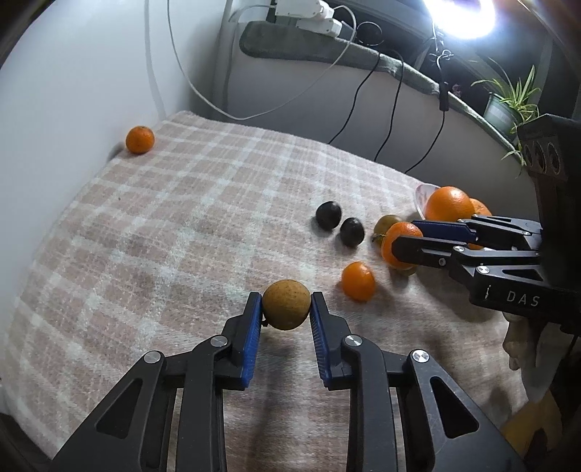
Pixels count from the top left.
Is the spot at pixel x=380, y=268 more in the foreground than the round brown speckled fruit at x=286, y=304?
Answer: No.
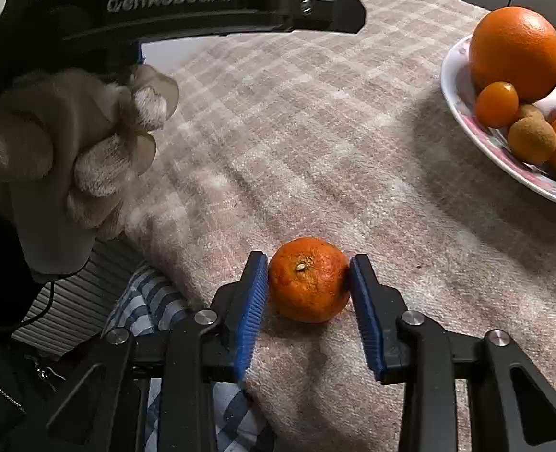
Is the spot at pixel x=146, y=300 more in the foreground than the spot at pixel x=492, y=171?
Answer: No.
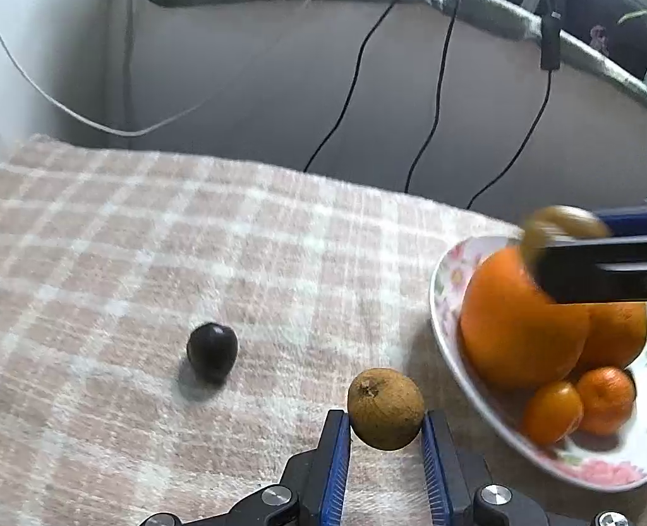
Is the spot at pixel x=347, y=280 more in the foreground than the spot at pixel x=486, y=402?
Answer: No.
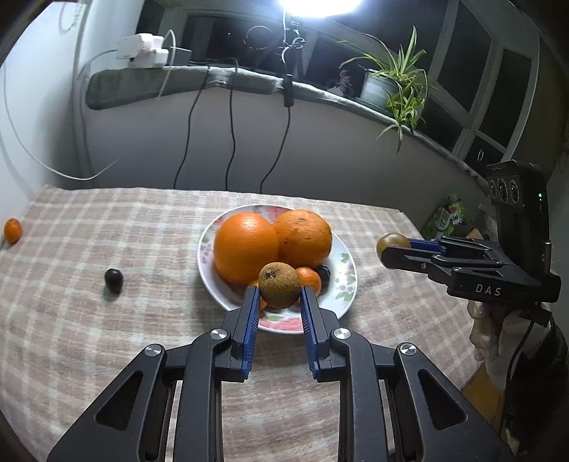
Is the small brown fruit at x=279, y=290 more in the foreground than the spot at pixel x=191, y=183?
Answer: Yes.
